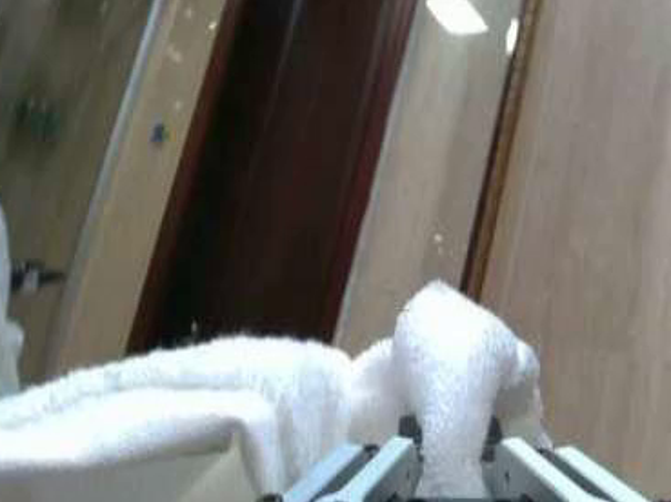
Prompt: Which one is closer up, the spot at pixel 577,142 or the spot at pixel 288,151?
Response: spot at pixel 577,142

Prompt: Which one is closer up, the spot at pixel 526,62 or the spot at pixel 268,157?
Response: spot at pixel 526,62

Prompt: Which one is closer up, the spot at pixel 517,270 or the spot at pixel 251,106?
Response: spot at pixel 517,270

Prompt: Any idea how far the spot at pixel 517,270 is from the spot at pixel 577,142? Answer in cm. Roughly is fine. Just the number.
Response: 18

Prompt: Let me know the depth of the spot at pixel 33,197. Answer in cm. Roughly is fine. Just the number.
Response: 233

